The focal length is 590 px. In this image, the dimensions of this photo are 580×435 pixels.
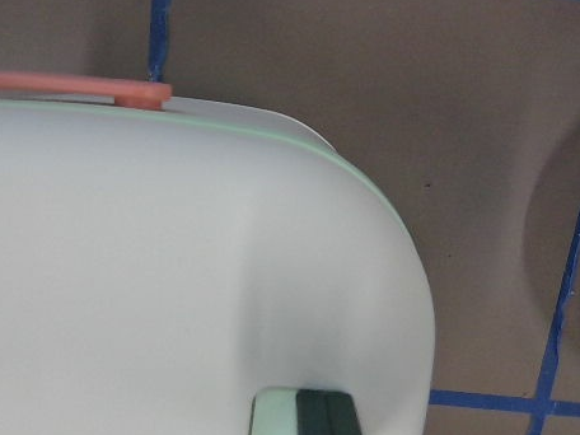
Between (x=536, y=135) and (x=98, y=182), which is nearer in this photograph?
(x=98, y=182)

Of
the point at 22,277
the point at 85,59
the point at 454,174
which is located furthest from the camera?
the point at 454,174

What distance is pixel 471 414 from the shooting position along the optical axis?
0.362m

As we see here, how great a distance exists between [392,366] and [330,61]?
0.629 ft

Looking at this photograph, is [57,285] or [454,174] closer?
[57,285]

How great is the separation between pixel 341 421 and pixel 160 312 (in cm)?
5.2

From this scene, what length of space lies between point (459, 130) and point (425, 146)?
0.79 inches

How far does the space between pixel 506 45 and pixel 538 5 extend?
0.024 metres

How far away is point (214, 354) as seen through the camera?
0.151 m

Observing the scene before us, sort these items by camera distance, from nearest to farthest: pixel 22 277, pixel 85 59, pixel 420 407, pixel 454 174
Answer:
pixel 22 277
pixel 420 407
pixel 85 59
pixel 454 174

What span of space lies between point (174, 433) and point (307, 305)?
0.049 meters

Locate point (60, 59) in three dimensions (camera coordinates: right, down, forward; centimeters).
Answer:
(-11.9, -8.2, 30.5)

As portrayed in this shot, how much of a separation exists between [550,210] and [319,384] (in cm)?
22.7

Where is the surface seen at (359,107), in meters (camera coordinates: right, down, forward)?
(0.037, -0.058, 0.314)

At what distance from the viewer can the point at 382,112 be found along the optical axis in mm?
315

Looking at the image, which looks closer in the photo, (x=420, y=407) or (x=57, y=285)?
(x=57, y=285)

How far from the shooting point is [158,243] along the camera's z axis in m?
0.146

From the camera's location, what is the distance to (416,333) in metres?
0.162

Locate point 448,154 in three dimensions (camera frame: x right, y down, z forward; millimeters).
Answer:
(86, -34, 322)

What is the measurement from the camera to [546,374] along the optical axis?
1.171 ft

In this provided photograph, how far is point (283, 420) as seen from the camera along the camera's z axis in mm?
151

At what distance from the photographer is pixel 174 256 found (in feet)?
0.480

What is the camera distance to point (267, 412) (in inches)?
6.02
